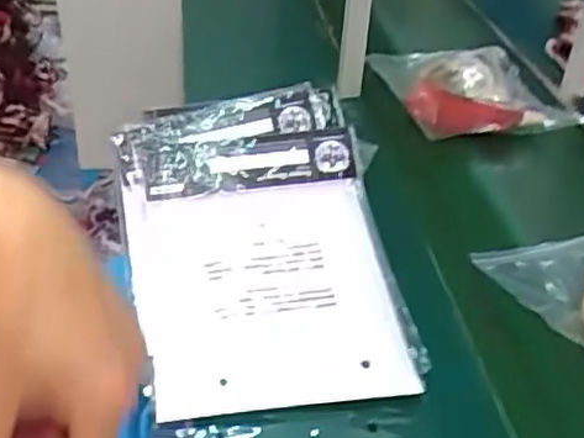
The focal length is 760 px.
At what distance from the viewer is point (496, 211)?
1269mm

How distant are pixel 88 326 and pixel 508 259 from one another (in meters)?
0.815

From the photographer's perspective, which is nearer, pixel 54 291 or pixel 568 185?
pixel 54 291

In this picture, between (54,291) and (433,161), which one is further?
(433,161)

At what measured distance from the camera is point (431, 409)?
82.3 centimetres

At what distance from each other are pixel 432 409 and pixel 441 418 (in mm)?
19

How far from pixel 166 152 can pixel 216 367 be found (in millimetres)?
299

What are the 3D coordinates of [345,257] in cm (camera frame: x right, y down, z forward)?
(6.7, 4.8, 95.8)

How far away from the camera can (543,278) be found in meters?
0.998

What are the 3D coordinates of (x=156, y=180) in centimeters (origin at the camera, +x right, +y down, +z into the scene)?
(-17.9, -5.1, 99.0)

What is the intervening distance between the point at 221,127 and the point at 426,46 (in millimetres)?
532

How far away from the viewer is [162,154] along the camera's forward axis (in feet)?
3.400

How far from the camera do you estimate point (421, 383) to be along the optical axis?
0.846 meters

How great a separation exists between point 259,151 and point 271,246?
13.3 centimetres

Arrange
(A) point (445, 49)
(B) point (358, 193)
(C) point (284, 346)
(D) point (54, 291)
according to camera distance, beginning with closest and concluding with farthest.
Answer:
(D) point (54, 291), (C) point (284, 346), (B) point (358, 193), (A) point (445, 49)

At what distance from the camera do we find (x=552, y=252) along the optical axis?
1059 millimetres

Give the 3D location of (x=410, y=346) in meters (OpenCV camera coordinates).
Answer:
(0.134, 0.144, 0.864)

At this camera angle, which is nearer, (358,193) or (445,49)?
(358,193)

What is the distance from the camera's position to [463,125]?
1.289m

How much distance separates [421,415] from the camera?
820 mm

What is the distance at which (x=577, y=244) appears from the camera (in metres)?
1.080

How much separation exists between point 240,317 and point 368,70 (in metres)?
0.630

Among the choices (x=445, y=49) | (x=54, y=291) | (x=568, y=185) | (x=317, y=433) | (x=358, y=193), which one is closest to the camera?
(x=54, y=291)
